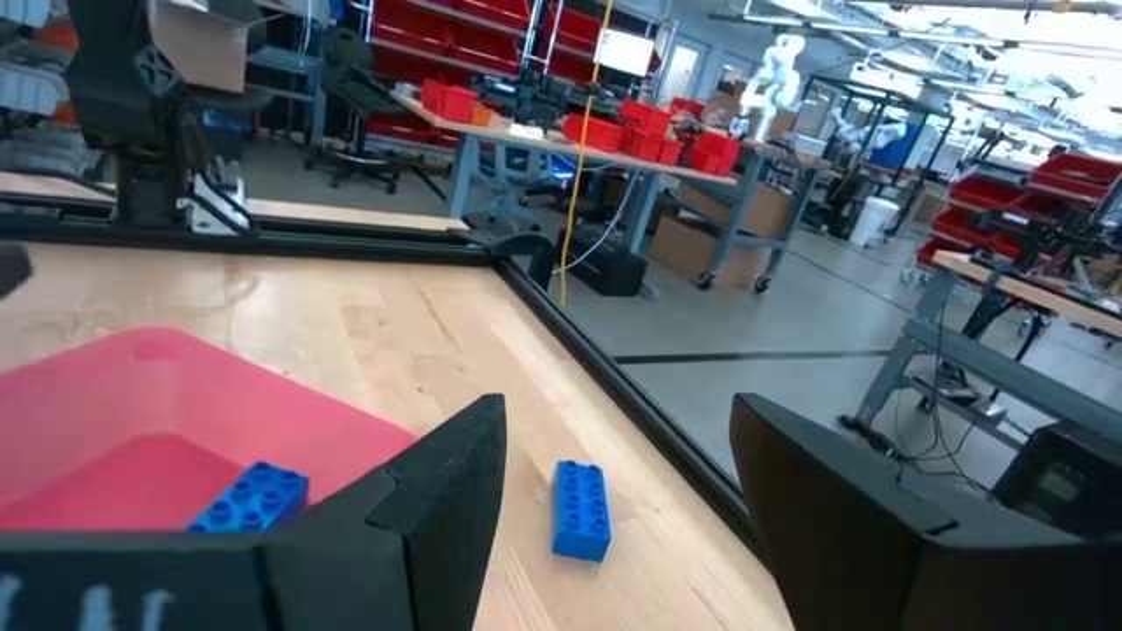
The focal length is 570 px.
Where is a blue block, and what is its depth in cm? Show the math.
Position in the image: (582, 523)
Endpoints: (554, 510), (607, 510)
Span in the image = 607 - 554 = 53 px
Actual span ≈ 3.2 cm
Depth = focal length * actual span / span in the image = 570 * 3.2 / 53 = 34.4 cm
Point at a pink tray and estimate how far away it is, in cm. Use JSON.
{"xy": [142, 414], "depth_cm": 32.4}
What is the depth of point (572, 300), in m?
3.032
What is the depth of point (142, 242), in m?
0.529
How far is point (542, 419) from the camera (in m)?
0.455
